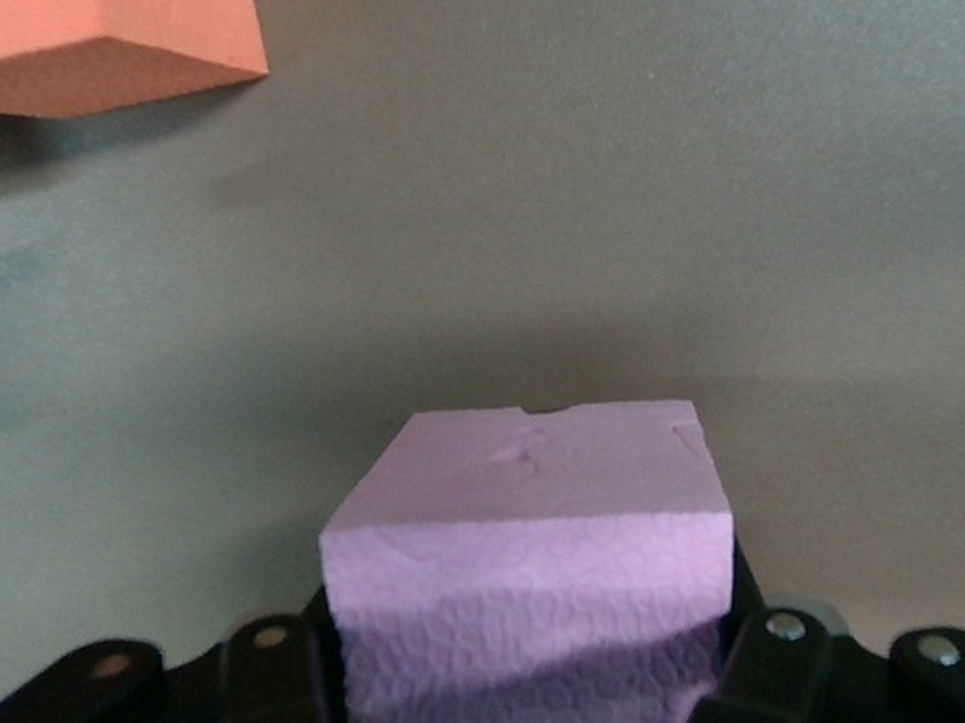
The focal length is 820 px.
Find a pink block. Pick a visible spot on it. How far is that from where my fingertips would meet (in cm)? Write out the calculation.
Where the fingertips would meet: pixel (549, 543), depth ~ 16.4 cm
Pink block: pixel (529, 568), depth ~ 11.5 cm
Ahead = object depth - fingertip depth = 11.5 - 16.4 = -4.9 cm
Right of the fingertips ~ 0.0 cm
Down from the fingertips ~ -1.4 cm
Distance = sqrt(ahead**2 + right**2 + down**2) = sqrt((-4.9)**2 + 0.0**2 + (-1.4)**2) = 5.1 cm
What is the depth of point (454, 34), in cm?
20.0
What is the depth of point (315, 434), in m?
0.215
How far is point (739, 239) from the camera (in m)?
0.196
